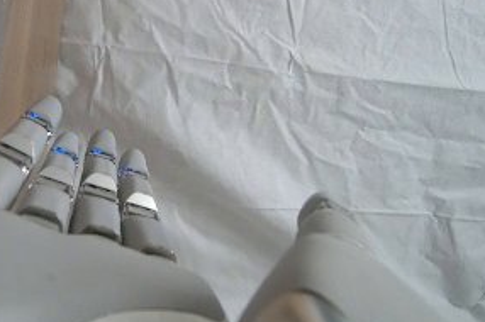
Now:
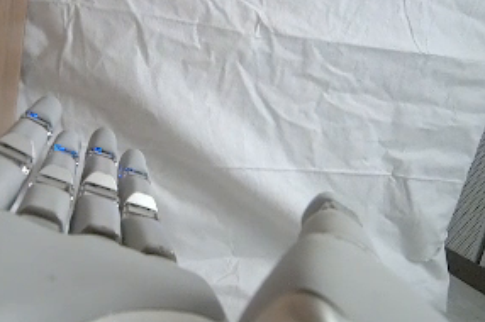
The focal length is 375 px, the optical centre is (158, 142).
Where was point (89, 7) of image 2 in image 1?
[119, 49]
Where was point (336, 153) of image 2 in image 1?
[373, 192]
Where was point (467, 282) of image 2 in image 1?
out of view
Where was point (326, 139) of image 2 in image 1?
[362, 178]
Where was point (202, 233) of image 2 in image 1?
[232, 272]
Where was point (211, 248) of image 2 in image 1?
[240, 288]
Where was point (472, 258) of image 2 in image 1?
out of view
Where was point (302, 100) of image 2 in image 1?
[337, 139]
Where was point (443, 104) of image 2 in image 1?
out of view
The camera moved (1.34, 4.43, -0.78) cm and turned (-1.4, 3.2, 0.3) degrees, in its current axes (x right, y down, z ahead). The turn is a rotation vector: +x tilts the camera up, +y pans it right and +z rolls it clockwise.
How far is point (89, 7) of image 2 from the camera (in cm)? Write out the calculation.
In image 1: (119, 49)
Lens distortion: small, but non-square pixels can throw off triangulation
Estimated depth ≈ 55.4 cm
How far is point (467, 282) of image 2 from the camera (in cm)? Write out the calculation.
In image 1: out of view, so can't triangulate
Estimated depth ≈ 141.1 cm
